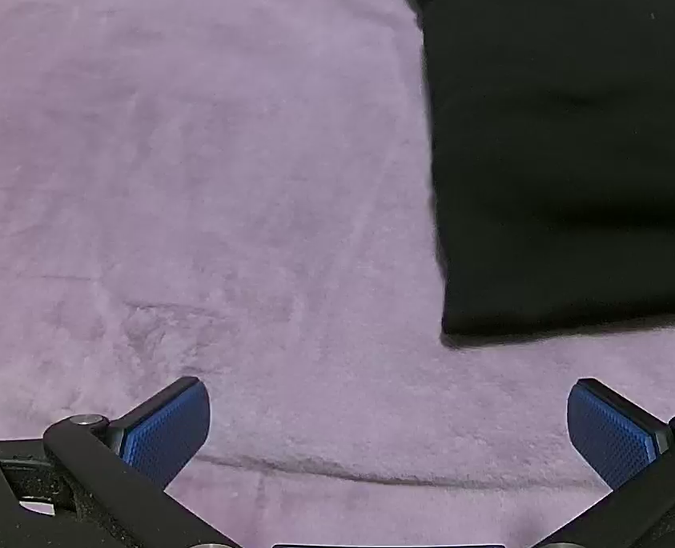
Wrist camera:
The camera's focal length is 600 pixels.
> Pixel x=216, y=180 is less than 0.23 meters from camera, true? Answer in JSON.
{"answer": false}
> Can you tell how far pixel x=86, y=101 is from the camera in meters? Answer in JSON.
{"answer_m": 0.355}
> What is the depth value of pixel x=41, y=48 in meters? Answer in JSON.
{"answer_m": 0.405}
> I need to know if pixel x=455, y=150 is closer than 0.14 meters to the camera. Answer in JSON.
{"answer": false}
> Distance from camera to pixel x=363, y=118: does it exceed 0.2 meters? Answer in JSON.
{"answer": true}
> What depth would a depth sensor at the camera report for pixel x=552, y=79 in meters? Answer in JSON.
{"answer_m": 0.245}
